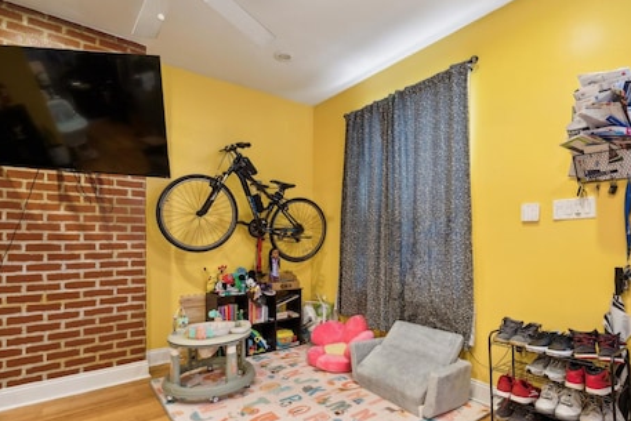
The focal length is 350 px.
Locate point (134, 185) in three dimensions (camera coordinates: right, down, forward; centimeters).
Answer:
(-154, -20, 316)

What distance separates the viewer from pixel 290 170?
4309mm

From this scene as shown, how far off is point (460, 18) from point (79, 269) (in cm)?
355

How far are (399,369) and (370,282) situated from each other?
37.6 inches

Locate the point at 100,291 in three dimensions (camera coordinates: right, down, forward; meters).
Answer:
(-1.74, 0.68, 2.93)

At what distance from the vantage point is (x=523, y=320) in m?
2.21

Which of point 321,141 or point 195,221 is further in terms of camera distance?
point 321,141

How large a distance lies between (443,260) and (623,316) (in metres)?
1.17

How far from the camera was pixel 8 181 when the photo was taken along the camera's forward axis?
2674 mm

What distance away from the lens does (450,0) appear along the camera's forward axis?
2524mm

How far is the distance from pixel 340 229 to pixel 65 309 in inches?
98.3

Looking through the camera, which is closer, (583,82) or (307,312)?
(583,82)

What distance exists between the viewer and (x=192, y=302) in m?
3.50

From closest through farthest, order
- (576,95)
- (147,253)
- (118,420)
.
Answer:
(576,95) → (118,420) → (147,253)

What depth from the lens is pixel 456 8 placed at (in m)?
2.62

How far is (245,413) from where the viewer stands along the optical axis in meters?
2.26

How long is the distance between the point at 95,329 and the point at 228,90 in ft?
8.60

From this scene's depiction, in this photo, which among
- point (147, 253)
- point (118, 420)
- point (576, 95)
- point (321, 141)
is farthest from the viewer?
point (321, 141)

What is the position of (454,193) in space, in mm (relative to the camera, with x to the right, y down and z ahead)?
(1082, -119, 2637)

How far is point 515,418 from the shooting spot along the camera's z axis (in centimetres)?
191

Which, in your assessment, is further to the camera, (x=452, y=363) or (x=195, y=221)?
(x=195, y=221)

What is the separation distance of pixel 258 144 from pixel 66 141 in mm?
1922

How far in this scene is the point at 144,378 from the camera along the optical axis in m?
2.97
